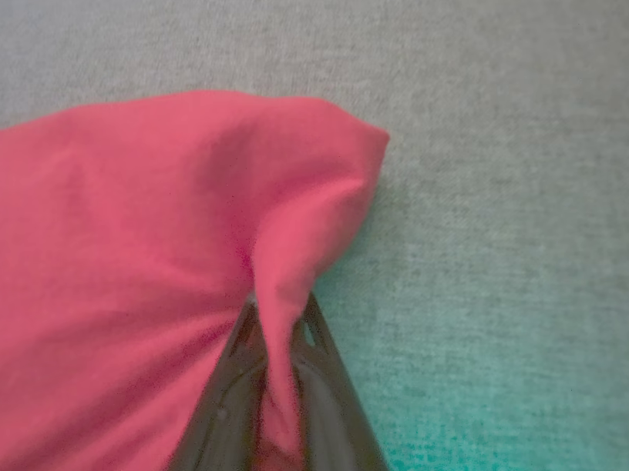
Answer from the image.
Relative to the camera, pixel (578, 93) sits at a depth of 0.128 m.
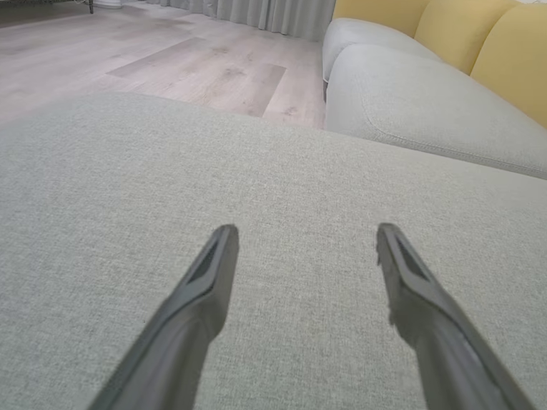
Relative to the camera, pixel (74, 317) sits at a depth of 0.198 m.
